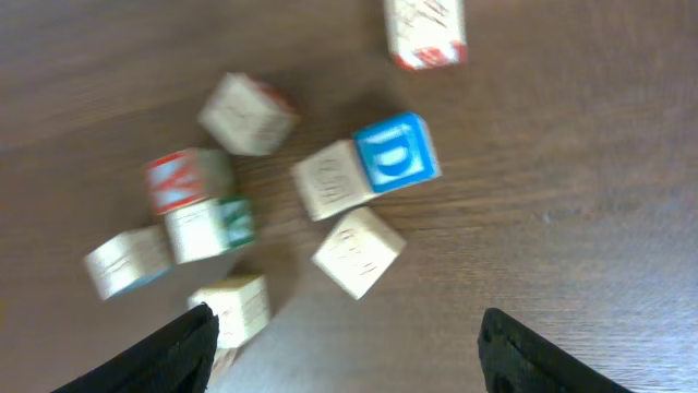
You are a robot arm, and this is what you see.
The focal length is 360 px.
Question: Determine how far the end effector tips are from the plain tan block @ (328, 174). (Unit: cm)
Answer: 8.9 centimeters

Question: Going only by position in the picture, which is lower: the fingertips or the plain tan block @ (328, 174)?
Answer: the fingertips

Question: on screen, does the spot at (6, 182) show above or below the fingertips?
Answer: above

